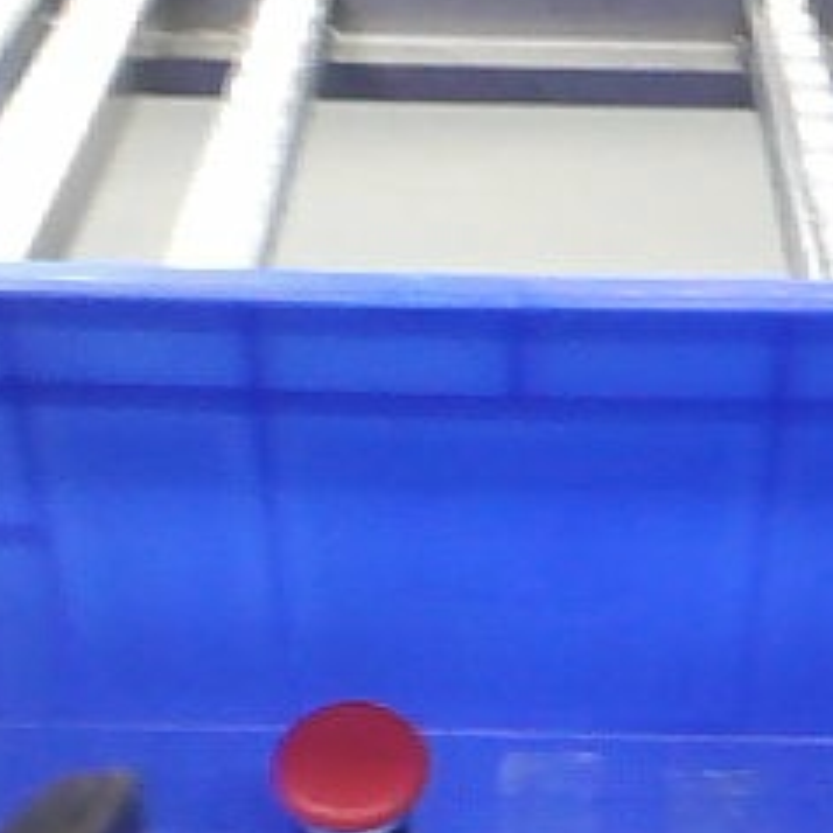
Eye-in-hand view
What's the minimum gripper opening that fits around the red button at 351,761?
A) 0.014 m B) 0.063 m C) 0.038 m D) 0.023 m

C)

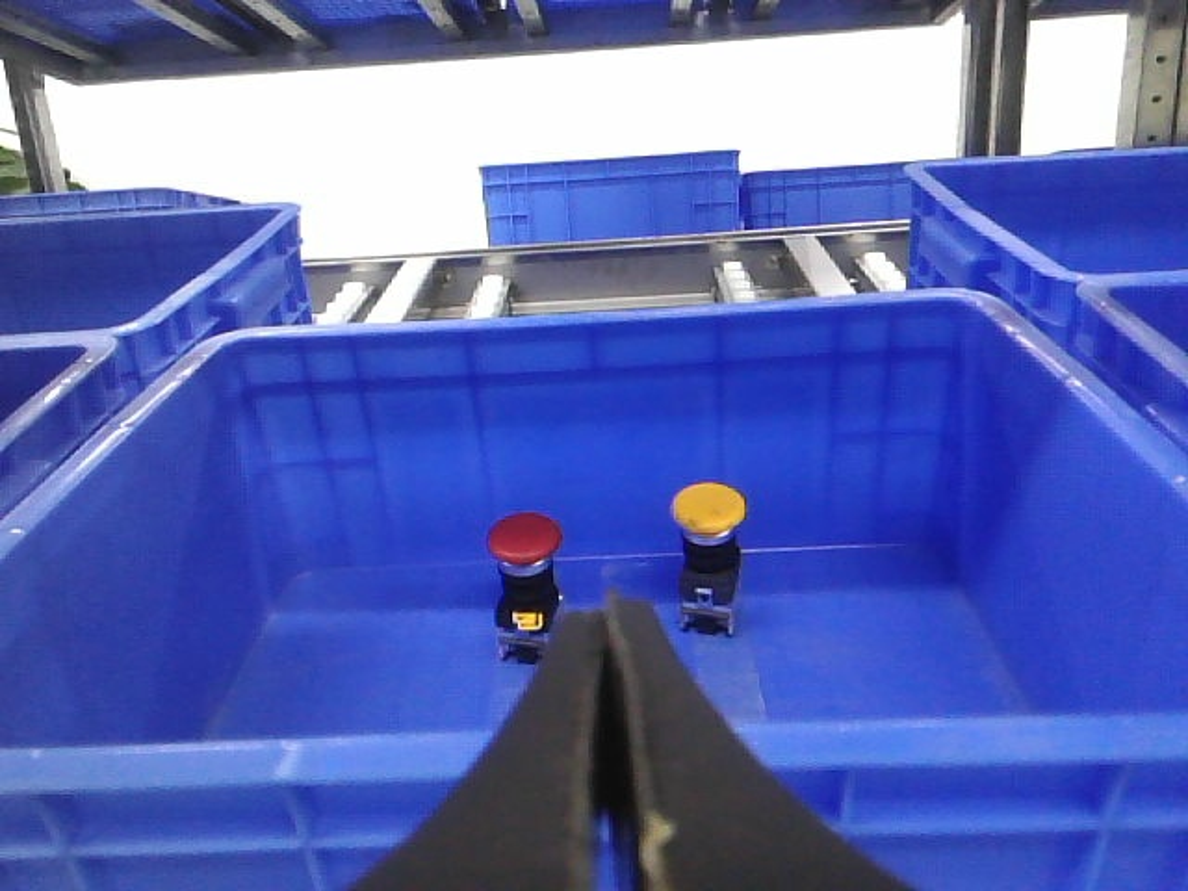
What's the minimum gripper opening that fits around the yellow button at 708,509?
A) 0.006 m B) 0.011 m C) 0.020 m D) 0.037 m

D)

